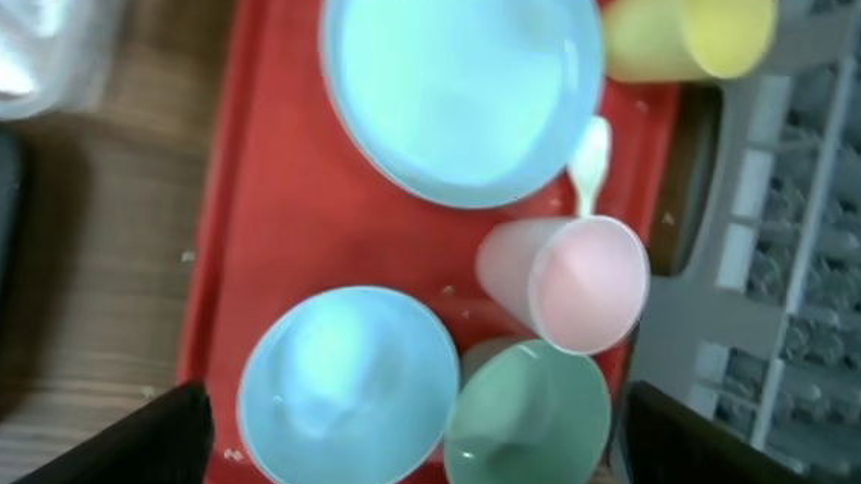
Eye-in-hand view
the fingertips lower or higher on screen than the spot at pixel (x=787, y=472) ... higher
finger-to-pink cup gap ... 24 centimetres
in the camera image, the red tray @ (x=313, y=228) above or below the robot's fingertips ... above
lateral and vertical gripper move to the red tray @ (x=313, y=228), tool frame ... left 6 centimetres, then down 6 centimetres
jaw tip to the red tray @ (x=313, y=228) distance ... 21 centimetres
